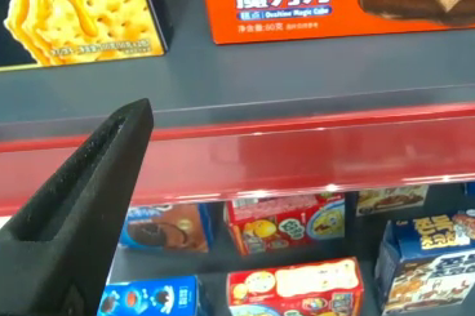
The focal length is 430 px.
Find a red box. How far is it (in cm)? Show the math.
Position in the image: (303, 293)
Endpoints: (228, 303), (363, 286)
Size in the image = √((363 - 228)² + (303 - 286)²) = 136 px
Actual size ≈ 14.1 cm
Depth = focal length × actual size / size in the image = 430 × 14.1 / 136 = 44.6 cm
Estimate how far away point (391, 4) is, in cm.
21.6
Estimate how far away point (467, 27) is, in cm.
22.9
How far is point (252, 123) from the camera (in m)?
0.20
